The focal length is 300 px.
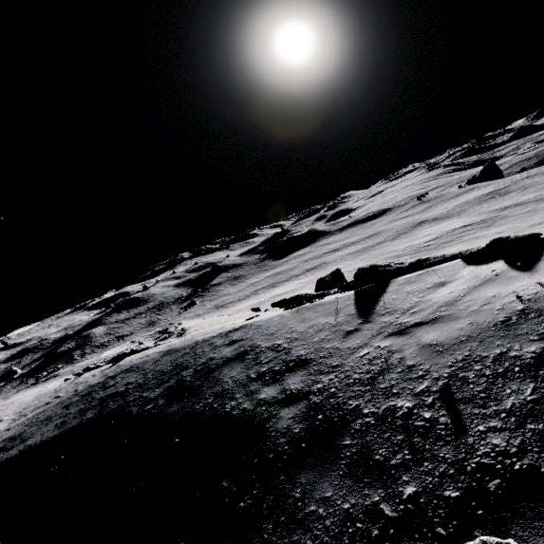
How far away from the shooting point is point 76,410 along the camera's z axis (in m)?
11.2

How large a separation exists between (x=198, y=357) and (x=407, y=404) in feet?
22.7

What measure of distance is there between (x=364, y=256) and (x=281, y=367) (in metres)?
56.5

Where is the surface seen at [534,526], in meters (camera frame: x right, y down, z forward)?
(1.90, 1.84, 2.27)

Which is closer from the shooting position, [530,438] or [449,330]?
[530,438]

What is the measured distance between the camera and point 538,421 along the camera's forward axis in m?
2.85

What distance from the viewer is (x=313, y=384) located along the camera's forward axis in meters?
5.49

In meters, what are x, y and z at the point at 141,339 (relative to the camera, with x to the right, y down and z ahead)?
(-16.38, 8.47, 38.59)

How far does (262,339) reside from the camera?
8.39m

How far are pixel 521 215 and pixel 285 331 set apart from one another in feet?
165

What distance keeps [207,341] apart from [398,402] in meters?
7.51

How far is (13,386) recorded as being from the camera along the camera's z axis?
260 ft

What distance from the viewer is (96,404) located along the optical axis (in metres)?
10.5

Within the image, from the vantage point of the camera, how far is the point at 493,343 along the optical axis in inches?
155

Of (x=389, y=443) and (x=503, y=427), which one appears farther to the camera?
(x=389, y=443)

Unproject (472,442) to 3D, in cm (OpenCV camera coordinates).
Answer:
(194, 166, 302)

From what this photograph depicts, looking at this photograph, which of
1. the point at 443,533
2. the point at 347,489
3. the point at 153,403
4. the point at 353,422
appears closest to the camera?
the point at 443,533

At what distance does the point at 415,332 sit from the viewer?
519 cm

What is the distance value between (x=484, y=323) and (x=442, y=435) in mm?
1893

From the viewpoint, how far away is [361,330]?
21.2 feet

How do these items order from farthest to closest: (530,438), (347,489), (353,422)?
(353,422) → (347,489) → (530,438)

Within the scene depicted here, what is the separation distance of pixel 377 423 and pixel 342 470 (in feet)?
2.28

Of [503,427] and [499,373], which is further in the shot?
[499,373]
